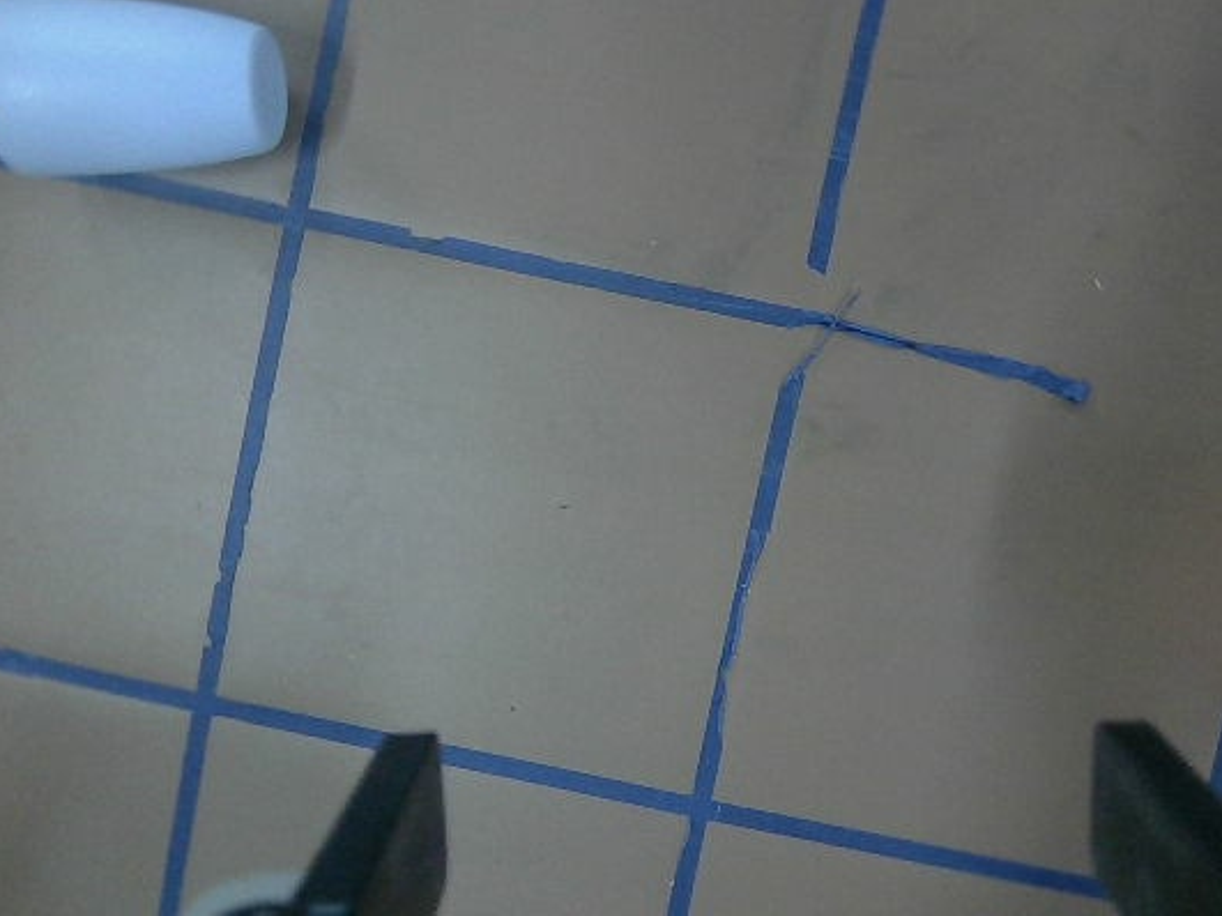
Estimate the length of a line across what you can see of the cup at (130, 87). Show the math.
Physical size ~ 7.1 cm
Edges: (130, 1), (130, 171)
Size in pixels = 171 - 1 = 170 px
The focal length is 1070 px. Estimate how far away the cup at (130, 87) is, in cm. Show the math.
Depth = focal length * physical size / size in pixels = 1070 * 7.1 / 170 = 44.7 cm
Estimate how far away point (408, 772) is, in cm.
13.2
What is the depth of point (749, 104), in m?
0.489
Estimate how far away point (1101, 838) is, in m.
0.143
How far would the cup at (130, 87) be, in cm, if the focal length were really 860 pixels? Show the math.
Depth = focal length * physical size / size in pixels = 860 * 7.1 / 170 = 35.9 cm
